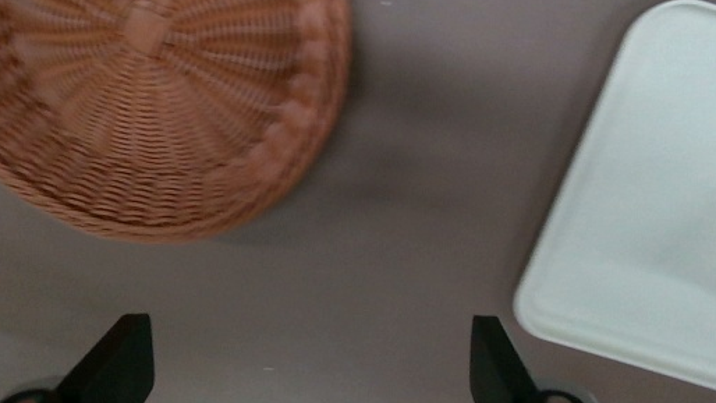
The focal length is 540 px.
For the gripper to line up with the basket near <131, 16>, what vertical move in the gripper's frame is needed? Answer in metres. Answer in a sentence.
On the wrist cam picture, the basket near <131, 16> is away from where the fingers aim, vertically, by 0.108 m up.

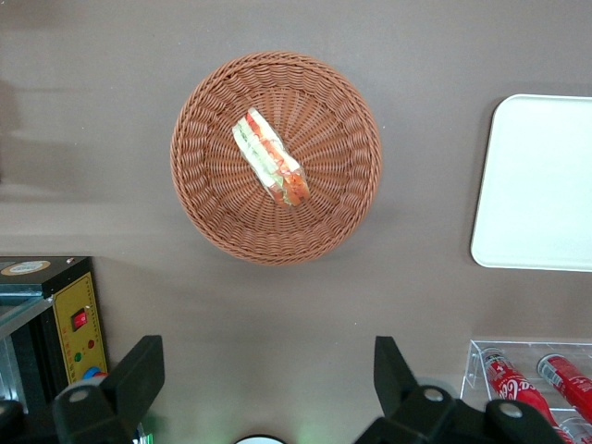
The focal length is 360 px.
For the gripper to line up with the round reddish-brown wicker basket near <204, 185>, what vertical move in the gripper's frame is needed? Answer in metres. Answer in a sentence.
On the wrist cam picture, the round reddish-brown wicker basket is away from where the fingers aim, vertically, by 0.051 m up.

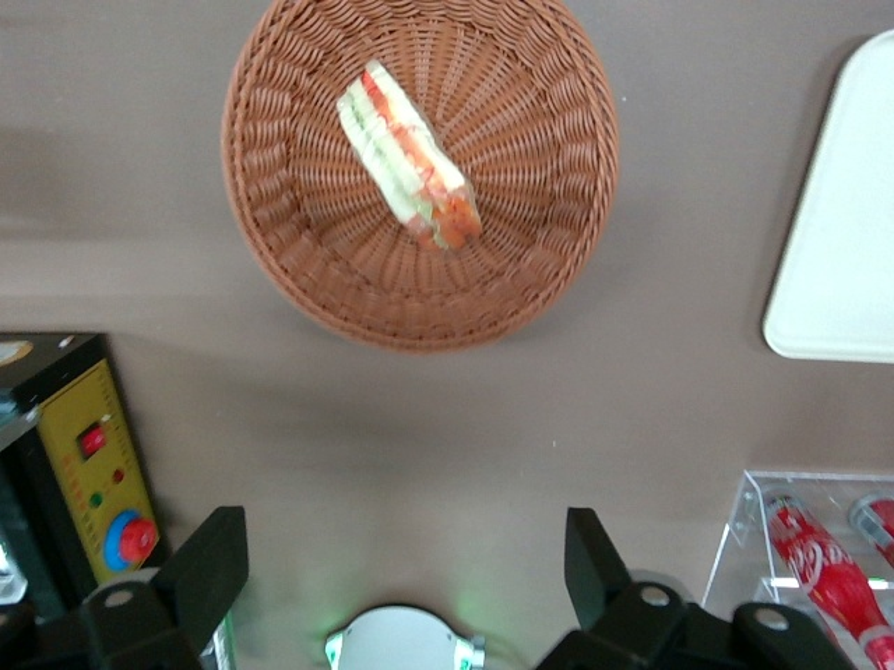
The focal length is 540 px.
For the gripper to line up with the sandwich, what vertical move in the gripper's frame is needed? Answer in metres. Answer in a sentence.
On the wrist cam picture, the sandwich is away from where the fingers aim, vertically, by 0.140 m up.

